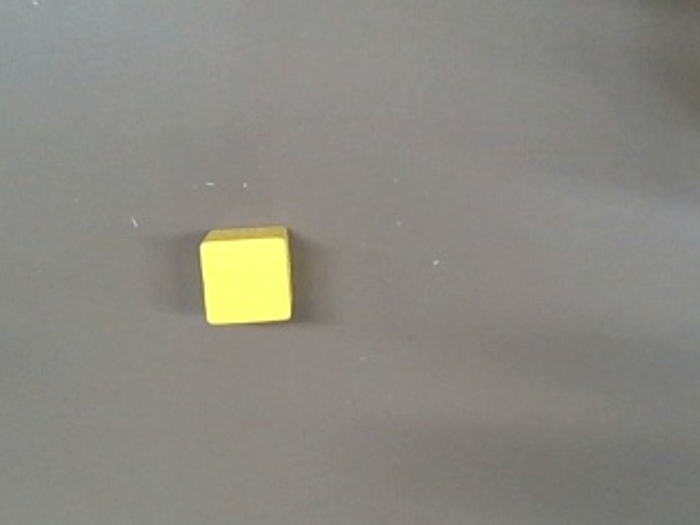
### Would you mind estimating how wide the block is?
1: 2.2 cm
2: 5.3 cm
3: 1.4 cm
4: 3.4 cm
2

